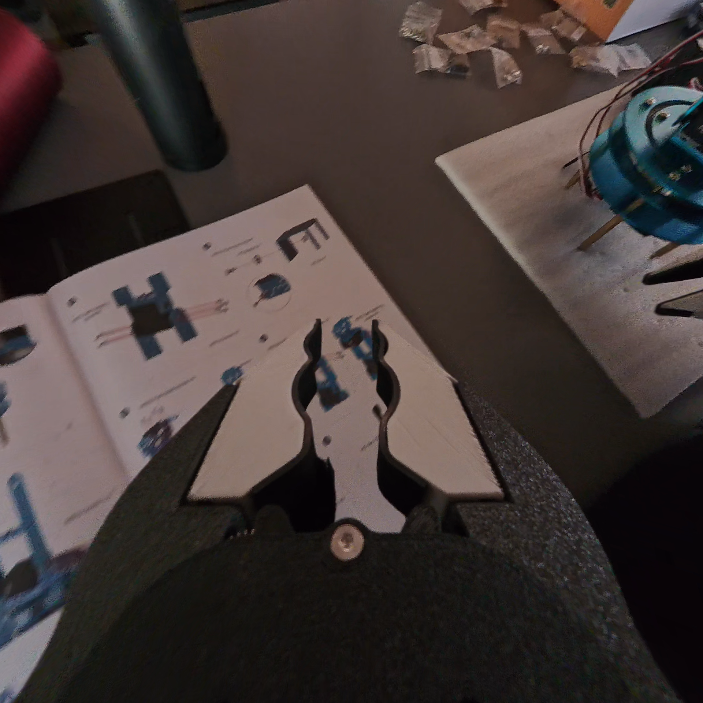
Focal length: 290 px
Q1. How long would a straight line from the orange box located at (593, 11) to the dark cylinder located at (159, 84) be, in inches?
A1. 20.1 inches.

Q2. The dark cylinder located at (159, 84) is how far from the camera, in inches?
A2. 7.6 inches.

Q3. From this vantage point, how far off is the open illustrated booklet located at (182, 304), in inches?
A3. 8.4 inches.

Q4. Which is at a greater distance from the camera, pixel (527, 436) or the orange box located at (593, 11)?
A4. The orange box located at (593, 11).

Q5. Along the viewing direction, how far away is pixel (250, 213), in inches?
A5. 9.6 inches.

